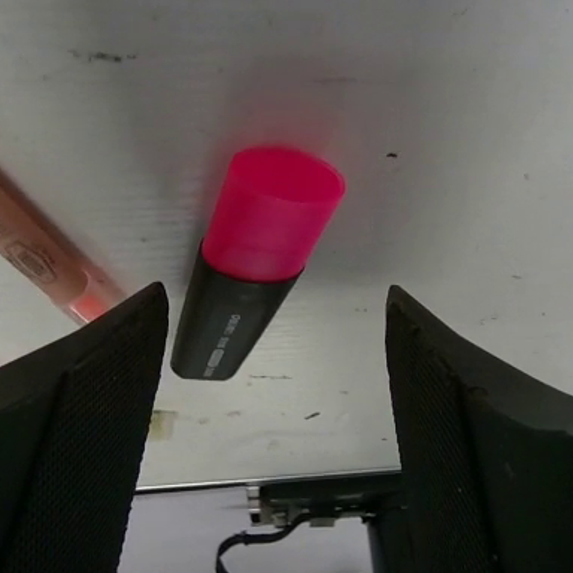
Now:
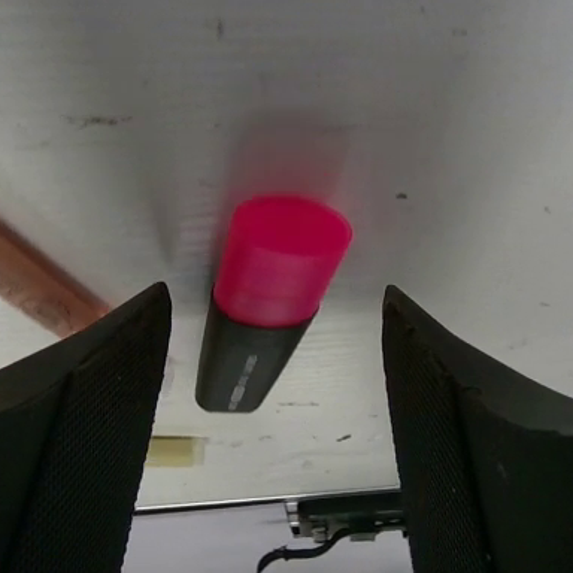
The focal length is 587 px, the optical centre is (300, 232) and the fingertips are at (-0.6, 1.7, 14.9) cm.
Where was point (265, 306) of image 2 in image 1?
[253, 258]
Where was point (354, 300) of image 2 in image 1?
[335, 268]
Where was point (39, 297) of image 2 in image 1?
[25, 243]
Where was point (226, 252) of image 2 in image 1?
[218, 204]
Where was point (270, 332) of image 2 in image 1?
[256, 286]
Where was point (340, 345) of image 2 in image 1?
[317, 314]
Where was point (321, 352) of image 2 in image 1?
[298, 321]
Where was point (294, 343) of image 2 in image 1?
[278, 303]
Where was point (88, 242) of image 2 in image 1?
[79, 188]
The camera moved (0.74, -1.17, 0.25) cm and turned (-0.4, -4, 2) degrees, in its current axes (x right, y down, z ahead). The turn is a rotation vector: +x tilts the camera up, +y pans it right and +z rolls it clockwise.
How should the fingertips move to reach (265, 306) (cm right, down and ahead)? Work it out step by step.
Same point in image 1: (253, 258)
Lens distortion: small
Corrected for the turn = (253, 258) rotated by (0.4, 4, -2) degrees = (295, 255)
Disparity in y = 255 - 306 = -51 px
Pixels from centre = 255 - 232 = 23 px
Depth = (focal length * move down - pixels from centre * move ahead) / disparity = (587 * (-1.17) - 23 * 0.25) / (-51) = (-686.79 - 5.75) / (-51) = -692.54 / (-51) = 13.6 cm
Right of the camera = (x - centre x) * depth / focal length = (265 - 300) * 13.6 / 587 = -0.8 cm
Down from the camera = (y - centre y) * depth / focal length = (306 - 232) * 13.6 / 587 = 1.7 cm
From the fingertips = (right, down, depth) - fingertips = (-0.8, 1.7, 13.6) - (-0.6, 1.7, 14.9) = (-0.2, 0.0, -1.3) cm
Is that point where the fingertips would close? maybe
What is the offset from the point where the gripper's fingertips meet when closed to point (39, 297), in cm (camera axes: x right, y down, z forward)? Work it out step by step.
Same point in image 1: (25, 243)
Lens distortion: small
Corrected for the turn = (25, 243) rotated by (0.4, 4, -2) degrees = (74, 247)
Disparity in y = 247 - 297 = -50 px
Pixels from centre = 247 - 232 = 15 px
Depth = (focal length * move down - pixels from centre * move ahead) / disparity = (587 * (-1.17) - 15 * 0.25) / (-50) = (-686.79 - 3.75) / (-50) = -690.54 / (-50) = 13.8 cm
Right of the camera = (x - centre x) * depth / focal length = (39 - 300) * 13.8 / 587 = -6.1 cm
Down from the camera = (y - centre y) * depth / focal length = (297 - 232) * 13.8 / 587 = 1.5 cm
From the fingertips = (right, down, depth) - fingertips = (-6.1, 1.5, 13.8) - (-0.6, 1.7, 14.9) = (-5.5, -0.2, -1.1) cm
Is that point where the fingertips would close? no
